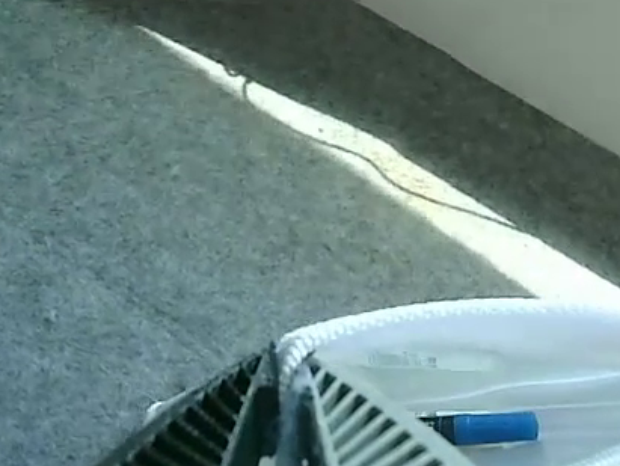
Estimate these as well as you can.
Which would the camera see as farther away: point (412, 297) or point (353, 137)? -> point (353, 137)
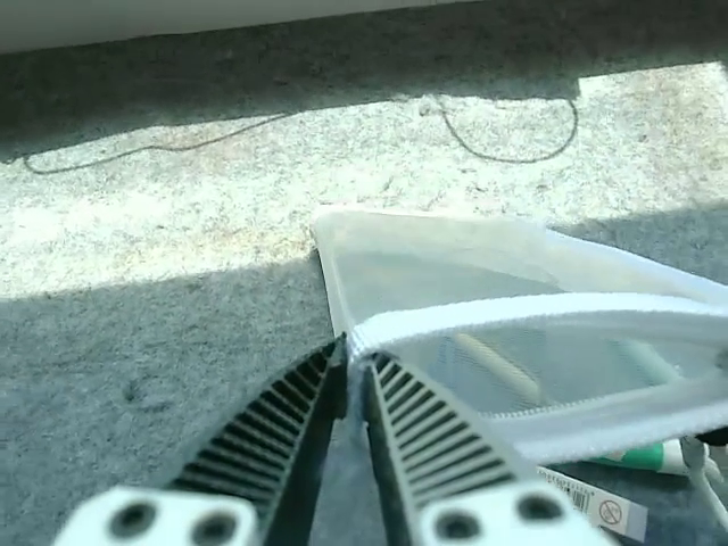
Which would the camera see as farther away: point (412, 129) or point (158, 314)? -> point (412, 129)
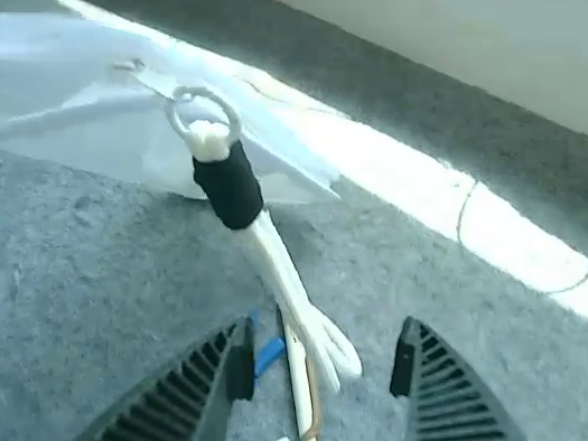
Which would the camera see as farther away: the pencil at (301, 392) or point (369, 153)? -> point (369, 153)
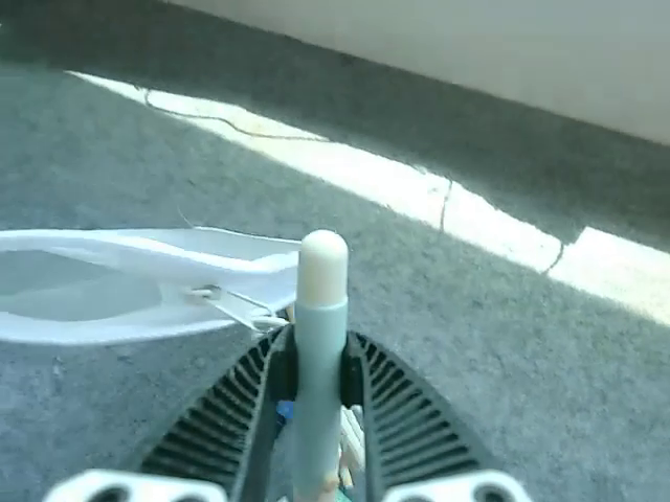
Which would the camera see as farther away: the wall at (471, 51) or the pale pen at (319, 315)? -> the wall
